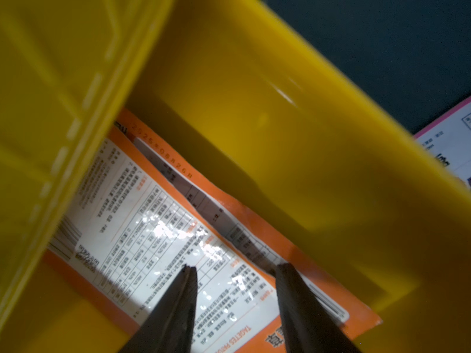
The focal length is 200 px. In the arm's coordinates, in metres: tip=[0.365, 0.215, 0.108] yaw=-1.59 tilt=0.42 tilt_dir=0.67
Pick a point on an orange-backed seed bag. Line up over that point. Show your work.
Orange-backed seed bag: at (147, 221)
Going straight down, the gripper lands at: (249, 262)
Gap right in the image ~ -0.058 m
Gap up in the image ~ 0.018 m
Image right, in the arm's axes = (cos(yaw), sin(yaw)) = (cos(-1.59), sin(-1.59)) = (-0.019, -1.000)
Image up, in the arm's axes = (-sin(yaw), cos(yaw)) = (1.000, -0.019)
Move = gap right * image right + gap up * image up = -0.058 * (-0.019, -1.000) + 0.018 * (1.000, -0.019) = (0.019, 0.058) m
Target = tip + move = (0.365, 0.215) + (0.019, 0.058) = (0.384, 0.273) m
Length of the move = sqrt(0.019**2 + 0.058**2) = 0.061 m
Lined up already (within 0.02 m)? 0.061 >= 0.02, so no
